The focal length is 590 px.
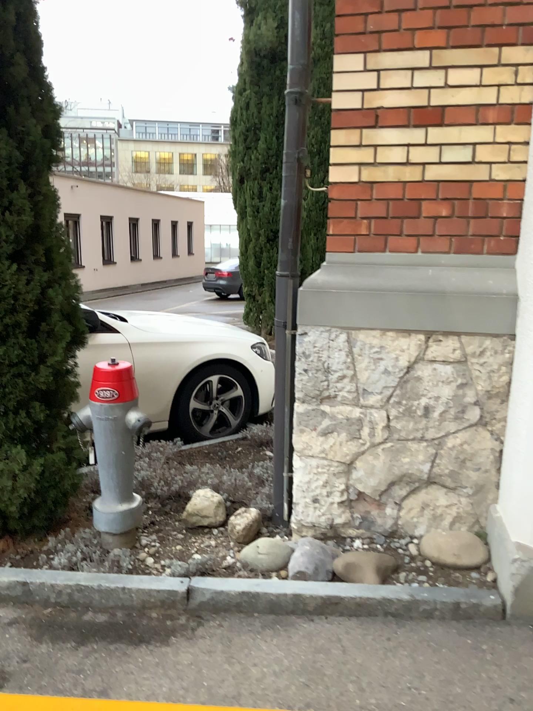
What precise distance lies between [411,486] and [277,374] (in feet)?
2.59

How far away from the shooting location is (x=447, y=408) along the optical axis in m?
2.45

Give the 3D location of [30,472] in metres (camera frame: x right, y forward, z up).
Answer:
(-1.06, 2.65, -0.56)

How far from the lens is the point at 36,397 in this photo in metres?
2.71

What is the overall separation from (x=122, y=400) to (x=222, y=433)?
216cm

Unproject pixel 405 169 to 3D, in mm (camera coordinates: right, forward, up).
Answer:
(569, 2395, 724)

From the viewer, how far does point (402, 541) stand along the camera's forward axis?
2.56 metres

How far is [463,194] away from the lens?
2367 millimetres

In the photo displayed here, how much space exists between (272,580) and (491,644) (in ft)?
2.61

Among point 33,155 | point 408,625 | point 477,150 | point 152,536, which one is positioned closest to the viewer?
point 408,625

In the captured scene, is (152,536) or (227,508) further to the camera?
(227,508)

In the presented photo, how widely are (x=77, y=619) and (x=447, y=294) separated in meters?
1.91

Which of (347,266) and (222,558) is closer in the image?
(347,266)

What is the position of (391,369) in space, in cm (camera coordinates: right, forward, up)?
(52, 245, -9)

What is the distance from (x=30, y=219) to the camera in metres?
2.57

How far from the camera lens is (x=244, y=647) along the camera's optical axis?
2.05 metres

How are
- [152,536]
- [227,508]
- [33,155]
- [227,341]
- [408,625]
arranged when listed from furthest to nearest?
1. [227,341]
2. [227,508]
3. [152,536]
4. [33,155]
5. [408,625]

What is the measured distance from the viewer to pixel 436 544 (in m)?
2.41

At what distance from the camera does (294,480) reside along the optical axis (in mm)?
2619

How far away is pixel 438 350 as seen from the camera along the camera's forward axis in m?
2.41

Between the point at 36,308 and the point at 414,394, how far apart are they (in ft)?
5.60

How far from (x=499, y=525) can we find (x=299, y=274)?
1283mm
